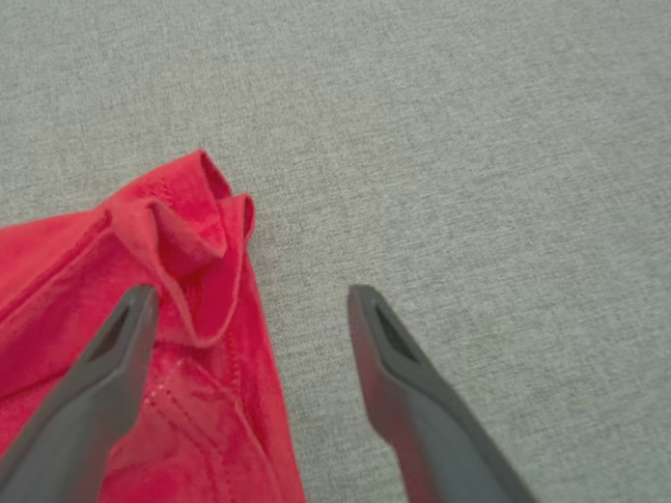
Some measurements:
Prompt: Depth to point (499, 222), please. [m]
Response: 0.178

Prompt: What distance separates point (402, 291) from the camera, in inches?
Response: 6.4

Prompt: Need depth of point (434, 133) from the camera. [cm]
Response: 19.3

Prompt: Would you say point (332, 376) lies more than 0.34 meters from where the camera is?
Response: nope

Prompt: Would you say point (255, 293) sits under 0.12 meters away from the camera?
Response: nope

